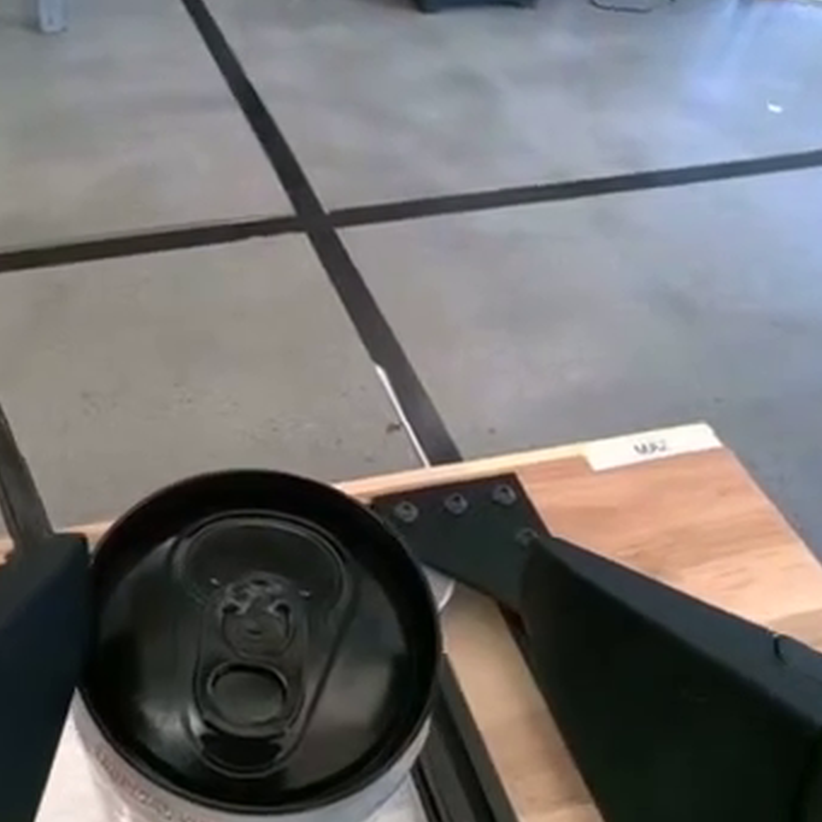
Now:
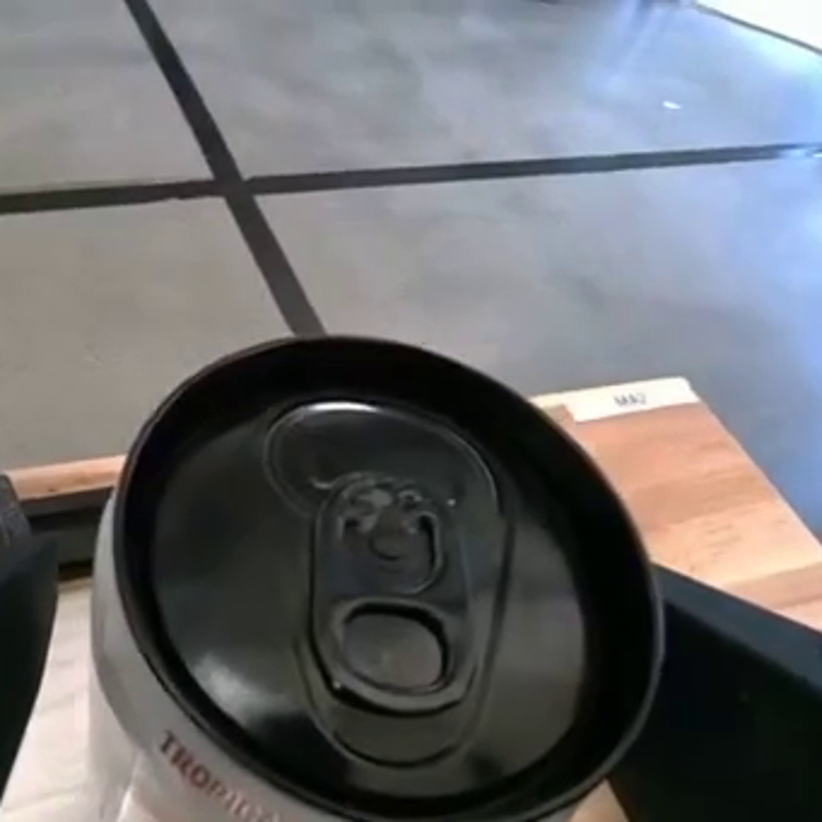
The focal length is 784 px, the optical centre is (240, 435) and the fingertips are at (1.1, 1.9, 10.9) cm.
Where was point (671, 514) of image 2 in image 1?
[684, 558]
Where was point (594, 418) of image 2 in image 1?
[610, 467]
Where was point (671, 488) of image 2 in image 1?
[686, 532]
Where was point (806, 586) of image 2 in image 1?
out of view
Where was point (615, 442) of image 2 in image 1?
[632, 490]
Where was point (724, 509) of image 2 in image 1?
[739, 553]
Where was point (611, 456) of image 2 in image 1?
[623, 506]
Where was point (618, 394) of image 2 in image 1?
[638, 442]
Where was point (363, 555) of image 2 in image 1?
[235, 631]
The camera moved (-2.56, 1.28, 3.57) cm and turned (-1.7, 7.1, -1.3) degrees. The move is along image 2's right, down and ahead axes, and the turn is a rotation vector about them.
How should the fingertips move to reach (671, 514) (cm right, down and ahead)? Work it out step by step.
In image 1: (684, 558)
Lens distortion: small
With the camera's turn undone = (684, 558) rotated by (1.7, -7.1, 1.3) degrees = (560, 536)
Disparity in x = 560 - 671 = -111 px
Pixels from centre = 560 - 240 = 320 px
Depth = (focal length · move right - pixels from centre · move ahead) / disparity = (784 · (-2.56) - 320 · 3.57) / (-111) = (-2007.04 - 1142.4) / (-111) = -3149.44 / (-111) = 28.4 cm
Right of the camera = (x - centre x) · depth / focal length = (671 - 240) · 28.4 / 784 = 15.6 cm
Down from the camera = (y - centre y) · depth / focal length = (514 - 435) · 28.4 / 784 = 2.9 cm
From the fingertips = (right, down, depth) - fingertips = (15.6, 2.9, 28.4) - (1.1, 1.9, 10.9) = (14.5, 1.0, 17.5) cm
Between the fingers? no
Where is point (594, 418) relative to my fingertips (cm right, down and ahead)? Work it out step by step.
In image 1: (610, 467)
Lens distortion: small
With the camera's turn undone = (610, 467) rotated by (1.7, -7.1, 1.3) degrees = (496, 450)
Disparity in x = 496 - 594 = -98 px
Pixels from centre = 496 - 240 = 256 px
Depth = (focal length · move right - pixels from centre · move ahead) / disparity = (784 · (-2.56) - 256 · 3.57) / (-98) = (-2007.04 - 913.92) / (-98) = -2920.96 / (-98) = 29.8 cm
Right of the camera = (x - centre x) · depth / focal length = (594 - 240) · 29.8 / 784 = 13.5 cm
Down from the camera = (y - centre y) · depth / focal length = (418 - 435) · 29.8 / 784 = -0.6 cm
From the fingertips = (right, down, depth) - fingertips = (13.5, -0.6, 29.8) - (1.1, 1.9, 10.9) = (12.4, -2.5, 18.9) cm
Between the fingers? no
